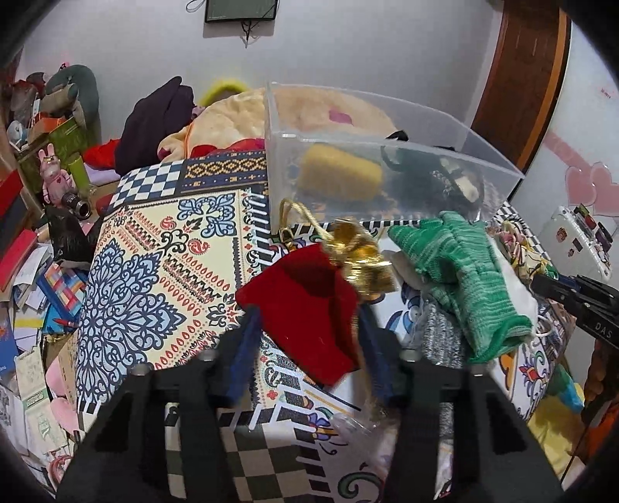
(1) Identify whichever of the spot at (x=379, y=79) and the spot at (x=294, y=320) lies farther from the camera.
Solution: The spot at (x=379, y=79).
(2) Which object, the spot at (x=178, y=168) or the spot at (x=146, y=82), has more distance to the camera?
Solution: The spot at (x=146, y=82).
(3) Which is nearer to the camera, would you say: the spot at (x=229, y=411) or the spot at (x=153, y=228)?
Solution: The spot at (x=229, y=411).
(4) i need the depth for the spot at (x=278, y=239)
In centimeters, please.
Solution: 17.0 cm.
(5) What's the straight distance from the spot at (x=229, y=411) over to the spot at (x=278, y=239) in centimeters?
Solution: 11.8 cm.
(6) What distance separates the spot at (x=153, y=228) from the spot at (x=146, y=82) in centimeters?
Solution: 154.0 cm.
